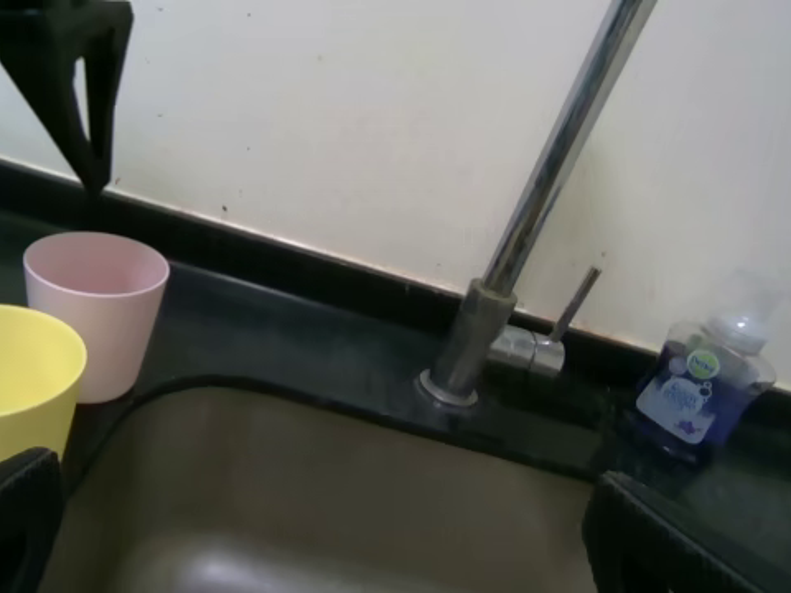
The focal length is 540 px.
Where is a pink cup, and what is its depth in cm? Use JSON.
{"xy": [96, 313], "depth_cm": 29.1}
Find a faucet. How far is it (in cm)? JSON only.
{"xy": [542, 196], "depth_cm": 37.9}
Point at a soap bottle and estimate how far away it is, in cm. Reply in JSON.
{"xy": [697, 387], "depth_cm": 46.8}
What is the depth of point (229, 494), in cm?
41.8
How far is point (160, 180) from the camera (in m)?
0.504
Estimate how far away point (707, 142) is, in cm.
47.1
